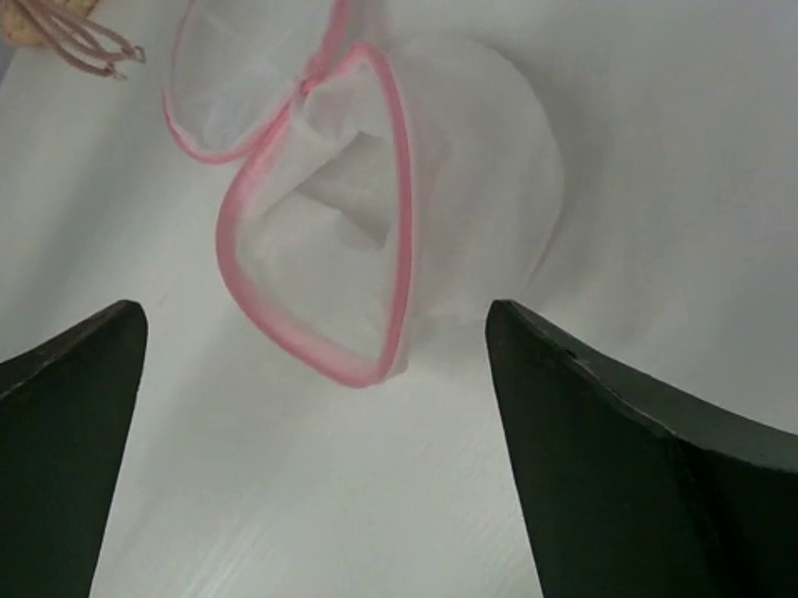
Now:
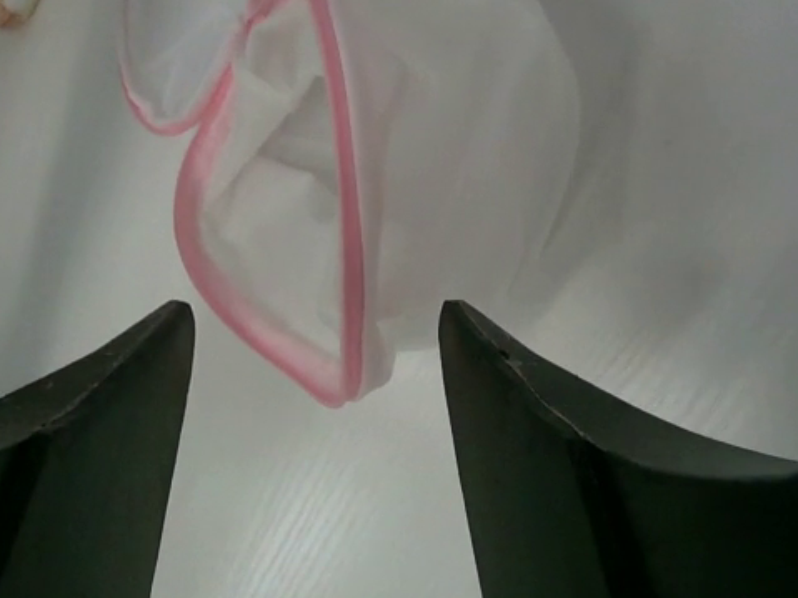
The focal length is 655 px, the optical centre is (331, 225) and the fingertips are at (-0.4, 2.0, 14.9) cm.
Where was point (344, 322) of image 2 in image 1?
[389, 321]
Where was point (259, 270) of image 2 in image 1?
[285, 283]
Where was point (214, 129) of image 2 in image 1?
[259, 163]
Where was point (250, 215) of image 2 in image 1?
[280, 238]
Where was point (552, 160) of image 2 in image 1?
[538, 220]
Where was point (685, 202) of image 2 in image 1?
[631, 260]
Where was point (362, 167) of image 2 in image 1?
[415, 204]
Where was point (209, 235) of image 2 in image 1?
[241, 250]
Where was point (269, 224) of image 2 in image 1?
[297, 246]
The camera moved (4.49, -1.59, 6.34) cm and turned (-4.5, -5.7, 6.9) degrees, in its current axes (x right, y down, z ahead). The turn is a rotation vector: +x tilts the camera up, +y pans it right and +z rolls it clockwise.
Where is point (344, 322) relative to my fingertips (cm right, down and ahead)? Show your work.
Match in image 1: (389, 321)
Lens distortion: small
Without the rotation = (389, 321) rotated by (4.5, 5.7, -6.9) degrees = (463, 258)
Parallax in x = 463 - 344 = 119 px
Pixels from centre = 463 - 331 = 132 px
Depth = (focal length · move right - pixels from centre · move ahead) / parallax = (655 · 4.49 - 132 · 6.34) / 119 = (2940.95 - 836.88) / 119 = 2104.07 / 119 = 17.7 cm
Right of the camera = (x - centre x) · depth / focal length = (344 - 331) · 17.7 / 655 = 0.4 cm
Down from the camera = (y - centre y) · depth / focal length = (322 - 225) · 17.7 / 655 = 2.6 cm
From the fingertips = (right, down, depth) - fingertips = (0.4, 2.6, 17.7) - (-0.4, 2.0, 14.9) = (0.8, 0.6, 2.8) cm
Between the fingers? no
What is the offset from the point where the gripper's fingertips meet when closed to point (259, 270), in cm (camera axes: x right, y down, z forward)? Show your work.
Match in image 1: (285, 283)
Lens distortion: small
Without the rotation = (285, 283) rotated by (4.5, 5.7, -6.9) degrees = (354, 233)
Parallax in x = 354 - 259 = 95 px
Pixels from centre = 354 - 331 = 23 px
Depth = (focal length · move right - pixels from centre · move ahead) / parallax = (655 · 4.49 - 23 · 6.34) / 95 = (2940.95 - 145.82) / 95 = 2795.13 / 95 = 29.4 cm
Right of the camera = (x - centre x) · depth / focal length = (259 - 331) · 29.4 / 655 = -3.2 cm
Down from the camera = (y - centre y) · depth / focal length = (270 - 225) · 29.4 / 655 = 2.0 cm
From the fingertips = (right, down, depth) - fingertips = (-3.2, 2.0, 29.4) - (-0.4, 2.0, 14.9) = (-2.8, 0.0, 14.5) cm
Between the fingers? no
